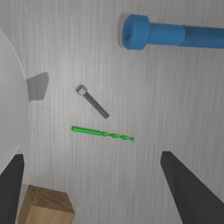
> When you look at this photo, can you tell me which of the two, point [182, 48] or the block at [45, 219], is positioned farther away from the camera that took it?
point [182, 48]
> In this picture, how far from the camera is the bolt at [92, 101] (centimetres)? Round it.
28
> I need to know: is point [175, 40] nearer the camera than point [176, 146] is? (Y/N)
Y
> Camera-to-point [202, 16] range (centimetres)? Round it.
31
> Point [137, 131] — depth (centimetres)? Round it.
31
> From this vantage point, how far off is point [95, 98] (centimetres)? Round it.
29
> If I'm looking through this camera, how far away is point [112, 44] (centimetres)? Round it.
28
